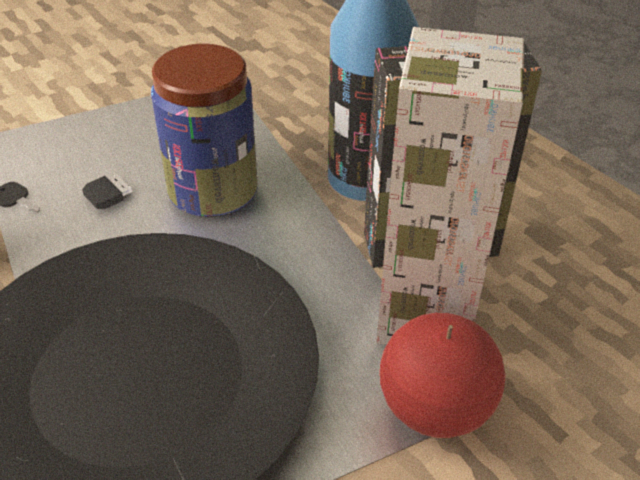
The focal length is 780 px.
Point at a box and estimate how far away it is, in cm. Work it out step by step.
Position in the image: (448, 172)
Endpoints: (391, 185), (501, 195)
Apparent size = sqrt((501 - 391)^2 + (195 - 185)^2) = 110 px
Actual size: about 6.2 cm
Depth = focal length * actual size / apparent size = 780 * 6.2 / 110 = 44.0 cm
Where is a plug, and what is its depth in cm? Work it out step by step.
Position in the image: (106, 191)
Endpoints: (88, 199), (124, 183)
Apparent size = sqrt((124 - 88)^2 + (199 - 183)^2) = 39 px
Actual size: about 3.4 cm
Depth = focal length * actual size / apparent size = 780 * 3.4 / 39 = 68.0 cm
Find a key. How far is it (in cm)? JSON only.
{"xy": [16, 196], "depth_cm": 66.1}
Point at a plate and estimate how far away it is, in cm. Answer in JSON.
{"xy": [152, 363], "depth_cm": 53.3}
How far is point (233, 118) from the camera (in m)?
0.586
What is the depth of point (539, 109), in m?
2.297
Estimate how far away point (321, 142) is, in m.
0.728
